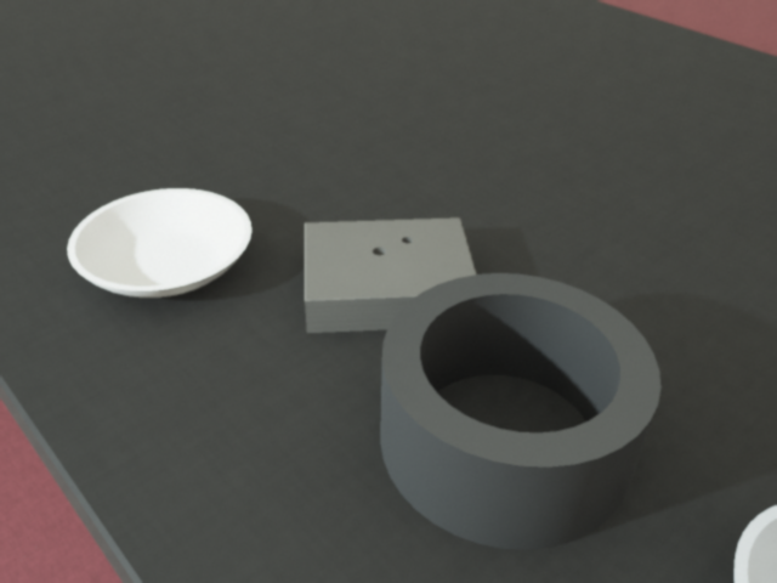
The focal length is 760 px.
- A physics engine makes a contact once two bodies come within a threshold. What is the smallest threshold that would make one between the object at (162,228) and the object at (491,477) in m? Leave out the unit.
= 0.107
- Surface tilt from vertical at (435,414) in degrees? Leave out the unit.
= 90
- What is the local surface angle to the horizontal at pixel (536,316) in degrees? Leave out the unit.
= 90
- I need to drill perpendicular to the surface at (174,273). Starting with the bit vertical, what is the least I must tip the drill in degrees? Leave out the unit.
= 0
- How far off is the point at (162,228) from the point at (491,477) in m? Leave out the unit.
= 0.256
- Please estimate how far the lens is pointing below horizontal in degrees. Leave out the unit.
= 39
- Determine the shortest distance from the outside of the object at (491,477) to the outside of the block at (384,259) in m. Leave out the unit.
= 0.020
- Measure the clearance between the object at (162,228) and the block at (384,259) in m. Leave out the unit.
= 0.029
